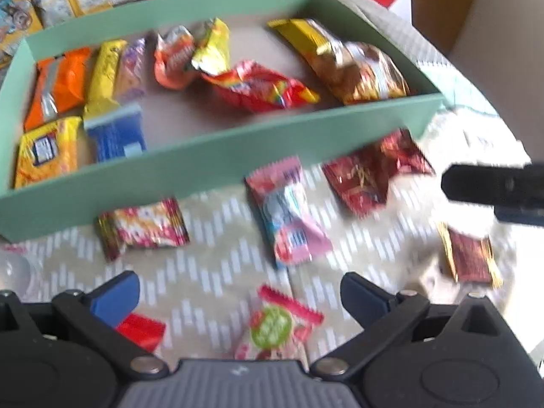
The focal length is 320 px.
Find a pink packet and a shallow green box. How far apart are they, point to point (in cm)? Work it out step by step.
Pink packet: pixel (297, 240), depth ≈ 20.4 cm
Shallow green box: pixel (205, 162), depth ≈ 19.9 cm
Difference in the image plane ≈ 7.9 cm
Depth difference = 20.4 - 19.9 = 0.5 cm
Total distance = √(difference in the image plane² + depth difference²) = √(7.9² + 0.5²) = 7.9 cm
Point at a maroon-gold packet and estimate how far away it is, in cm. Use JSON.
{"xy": [471, 261], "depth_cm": 18.4}
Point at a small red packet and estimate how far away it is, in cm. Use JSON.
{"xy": [278, 330], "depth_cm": 16.7}
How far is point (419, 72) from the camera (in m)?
0.244
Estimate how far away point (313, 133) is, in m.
0.210
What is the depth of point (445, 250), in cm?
19.5
